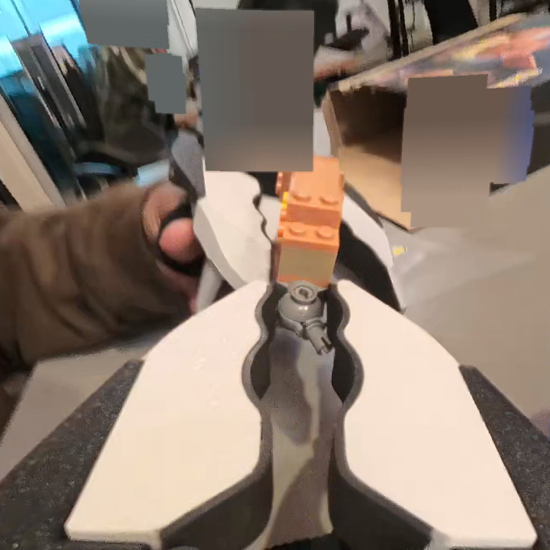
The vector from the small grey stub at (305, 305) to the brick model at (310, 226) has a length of 2.2cm.
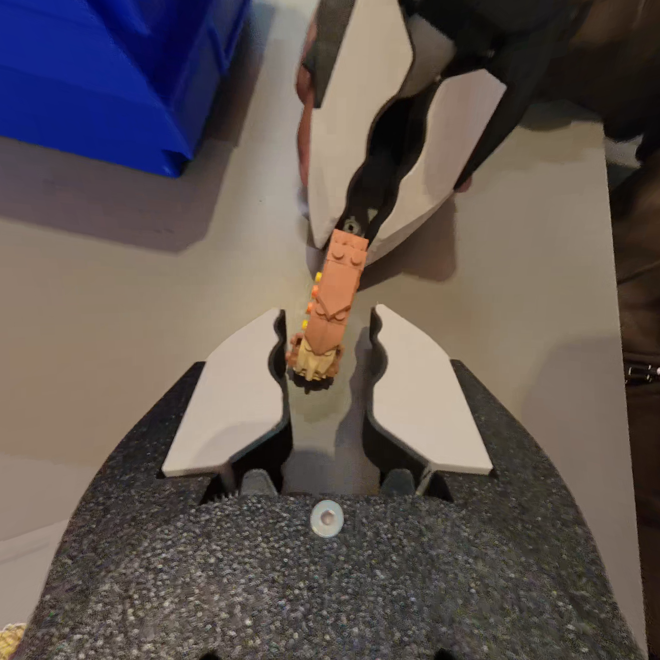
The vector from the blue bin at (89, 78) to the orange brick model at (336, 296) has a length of 12.9cm.
